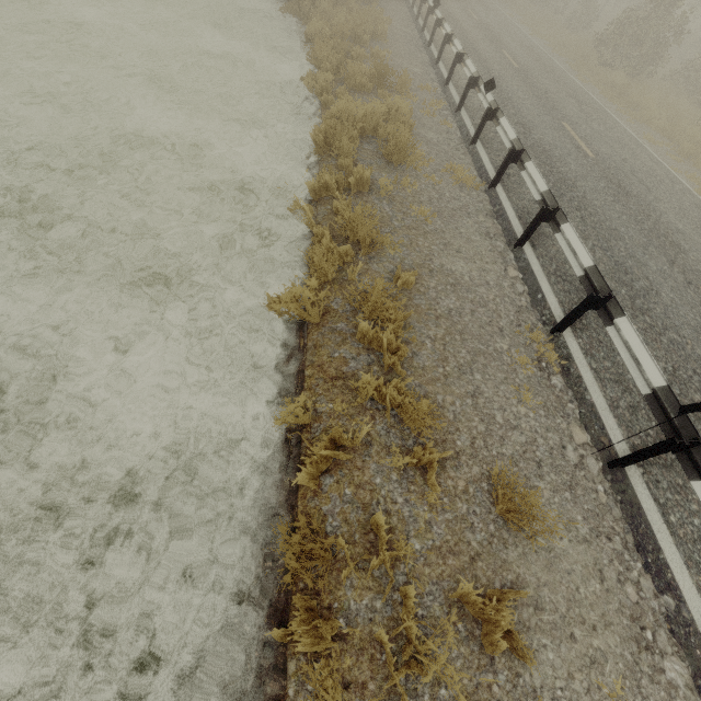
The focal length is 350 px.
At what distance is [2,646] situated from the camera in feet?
8.73

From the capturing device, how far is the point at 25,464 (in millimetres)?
3365

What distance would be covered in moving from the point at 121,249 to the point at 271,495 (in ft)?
13.9

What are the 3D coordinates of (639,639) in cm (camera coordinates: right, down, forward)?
(262, 262, 318)

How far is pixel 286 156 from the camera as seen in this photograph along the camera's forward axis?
742 centimetres

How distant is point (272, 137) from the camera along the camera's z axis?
7.78m

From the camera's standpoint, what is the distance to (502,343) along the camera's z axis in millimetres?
5023

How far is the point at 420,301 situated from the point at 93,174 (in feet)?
19.5

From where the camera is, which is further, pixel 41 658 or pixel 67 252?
pixel 67 252

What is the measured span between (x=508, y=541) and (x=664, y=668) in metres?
1.57

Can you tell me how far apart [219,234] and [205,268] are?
0.82 meters

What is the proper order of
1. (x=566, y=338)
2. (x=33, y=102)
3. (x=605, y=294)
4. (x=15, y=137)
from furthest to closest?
(x=33, y=102) → (x=15, y=137) → (x=566, y=338) → (x=605, y=294)

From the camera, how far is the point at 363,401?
391 cm

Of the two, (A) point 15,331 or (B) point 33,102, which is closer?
(A) point 15,331

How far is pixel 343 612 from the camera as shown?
9.32 feet

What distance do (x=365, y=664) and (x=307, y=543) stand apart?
95cm

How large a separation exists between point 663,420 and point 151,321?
6201mm

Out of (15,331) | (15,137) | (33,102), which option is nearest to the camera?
(15,331)

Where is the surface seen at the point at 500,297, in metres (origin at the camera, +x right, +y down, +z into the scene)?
(2.40, -0.85, 5.63)

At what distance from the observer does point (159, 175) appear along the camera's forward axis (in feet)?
20.7

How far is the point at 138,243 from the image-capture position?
529cm

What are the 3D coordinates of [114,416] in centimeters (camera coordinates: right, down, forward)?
(-254, 71, 377)
